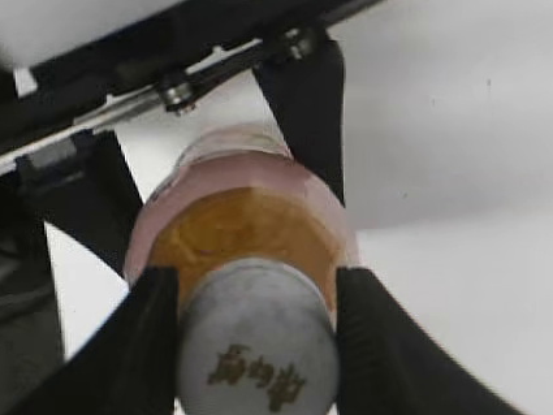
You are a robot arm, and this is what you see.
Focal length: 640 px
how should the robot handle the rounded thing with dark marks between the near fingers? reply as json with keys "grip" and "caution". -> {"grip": "hold it evenly from both sides with light, steady pressure", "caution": "its surface is curved, so watch for slipping and avoid bumping the other black fingers"}
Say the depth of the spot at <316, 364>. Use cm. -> 10.5
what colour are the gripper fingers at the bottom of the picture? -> black
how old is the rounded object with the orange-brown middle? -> can't tell its age from a photo.
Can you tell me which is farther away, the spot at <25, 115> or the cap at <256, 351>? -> spot at <25, 115>
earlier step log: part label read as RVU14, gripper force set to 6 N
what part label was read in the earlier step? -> RVU14
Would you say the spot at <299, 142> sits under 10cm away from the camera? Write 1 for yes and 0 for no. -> 0
